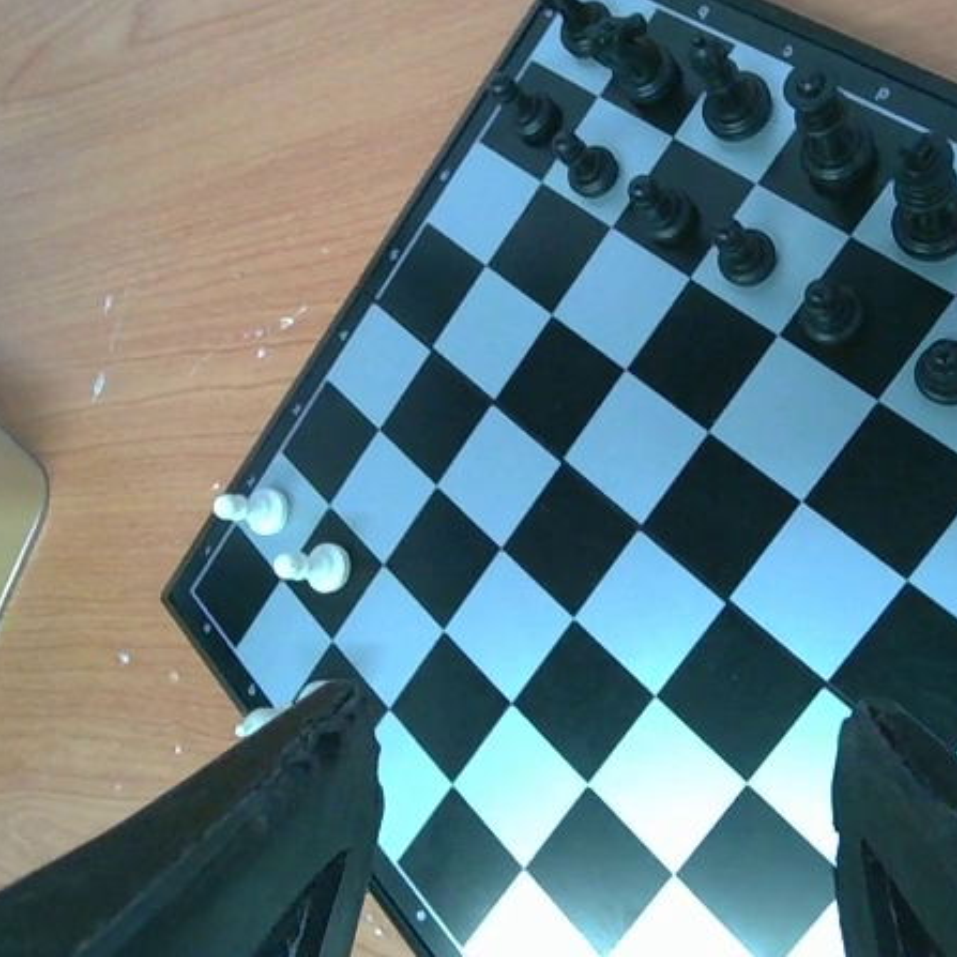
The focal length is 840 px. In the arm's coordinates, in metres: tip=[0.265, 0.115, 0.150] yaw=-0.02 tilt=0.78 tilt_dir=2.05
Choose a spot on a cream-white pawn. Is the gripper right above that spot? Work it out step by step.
Cream-white pawn: at (326, 566)
Spot straight below the gripper: (835, 655)
Offset right in the picture ~ -0.158 m
Offset up in the picture ~ 0.024 m
Picture right, in the arm's axes = (cos(yaw), sin(yaw)) = (cos(-0.02), sin(-0.02)) = (1.000, -0.020)
Picture up, in the arm's axes = (-sin(yaw), cos(yaw)) = (0.020, 1.000)
Move = offset right * picture right + offset up * picture up = -0.158 * (1.000, -0.020) + 0.024 * (0.020, 1.000) = (-0.158, 0.027) m
Target = tip + move = (0.265, 0.115) + (-0.158, 0.027) = (0.107, 0.142) m
Distance to move = sqrt((-0.158)**2 + 0.027**2) = 0.160 m
Lined up (within 0.02 m)? 0.160 >= 0.02, so no
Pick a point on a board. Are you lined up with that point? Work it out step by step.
Board: at (649, 527)
Spot straight below the gripper: (835, 655)
Offset right in the picture ~ -0.048 m
Offset up in the picture ~ 0.033 m
Picture right, in the arm's axes = (cos(yaw), sin(yaw)) = (cos(-0.02), sin(-0.02)) = (1.000, -0.020)
Picture up, in the arm's axes = (-sin(yaw), cos(yaw)) = (0.020, 1.000)
Move = offset right * picture right + offset up * picture up = -0.048 * (1.000, -0.020) + 0.033 * (0.020, 1.000) = (-0.047, 0.034) m
Target = tip + move = (0.265, 0.115) + (-0.047, 0.034) = (0.218, 0.149) m
Distance to move = sqrt((-0.047)**2 + 0.034**2) = 0.058 m
Lined up (within 0.02 m)? 0.058 >= 0.02, so no
